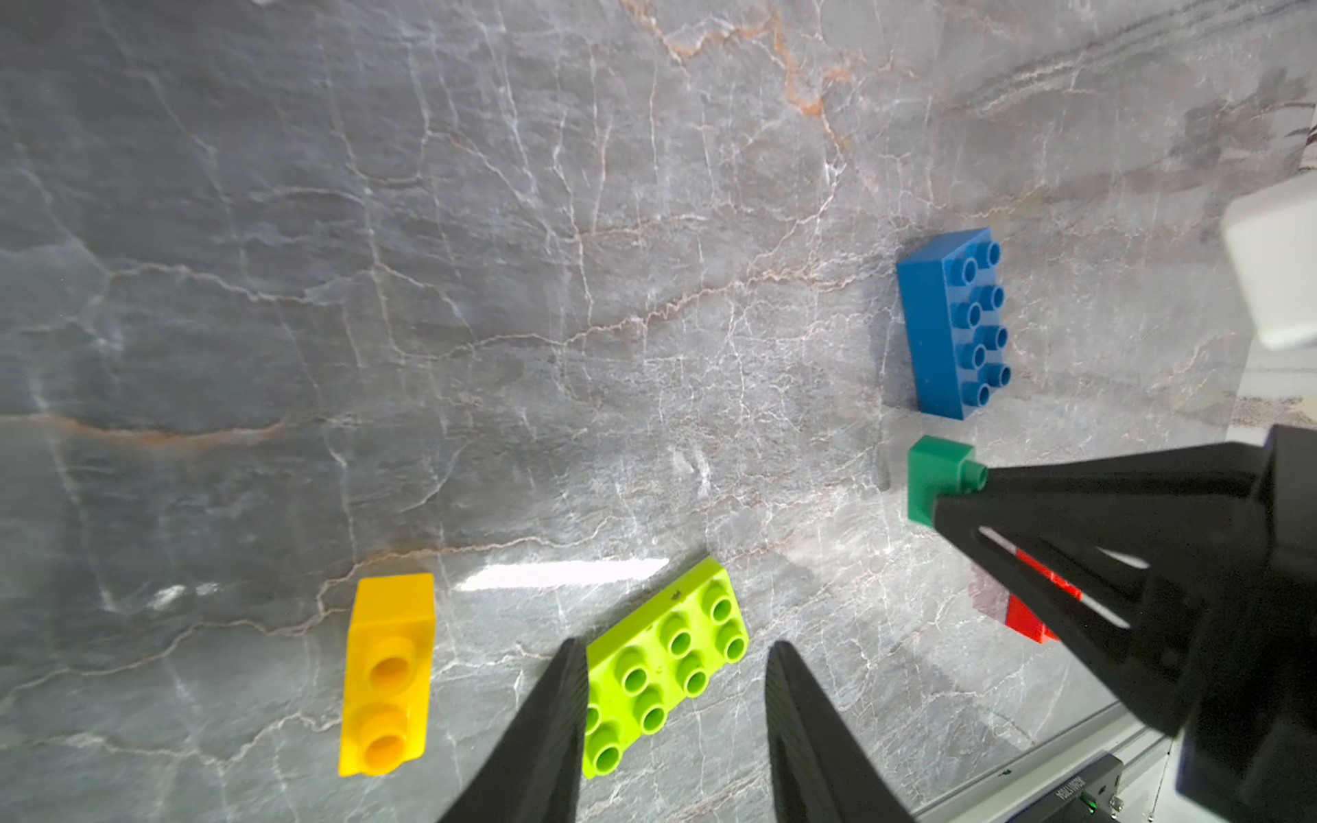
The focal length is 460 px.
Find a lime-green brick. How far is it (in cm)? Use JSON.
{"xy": [656, 658], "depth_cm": 14.0}
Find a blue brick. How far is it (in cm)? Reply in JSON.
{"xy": [953, 295], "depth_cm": 17.3}
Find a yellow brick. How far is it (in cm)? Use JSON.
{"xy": [391, 636], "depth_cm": 9.4}
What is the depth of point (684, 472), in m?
0.146
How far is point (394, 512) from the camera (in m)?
0.108
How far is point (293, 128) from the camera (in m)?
0.088
